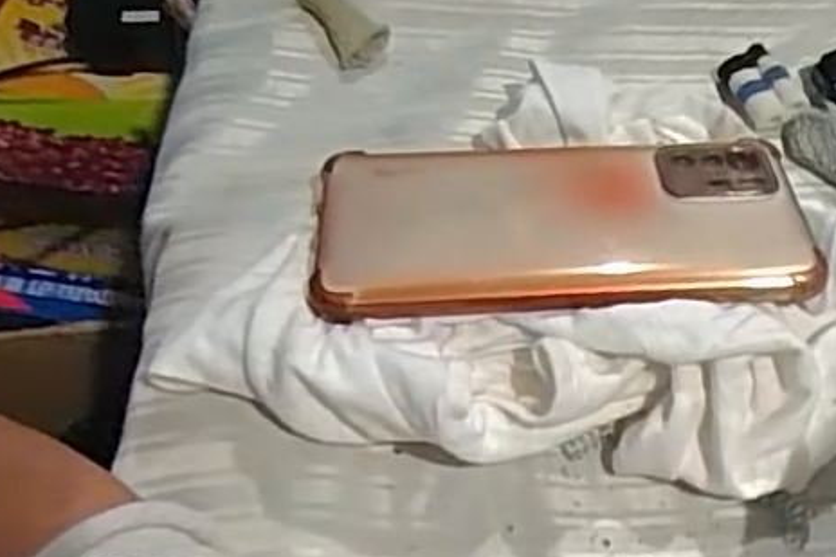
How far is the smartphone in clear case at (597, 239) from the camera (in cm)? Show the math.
Edge pixels: (316, 236), (807, 220)
Real span ≈ 16.3 cm
Span in the image = √((807 − 316)² + (236 − 220)²) = 491 px
Focal length ≈ 1020 px
Distance from the camera = focal length × real span ÷ span in the image = 1020 × 16.3 ÷ 491 = 33.9 cm
